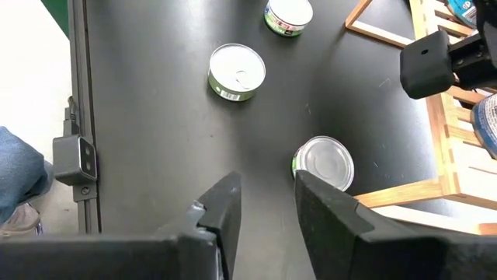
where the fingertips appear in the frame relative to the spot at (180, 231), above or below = above
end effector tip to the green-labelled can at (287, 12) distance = 426 millimetres
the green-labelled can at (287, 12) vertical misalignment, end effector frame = 110 millimetres up
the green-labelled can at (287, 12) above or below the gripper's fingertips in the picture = above
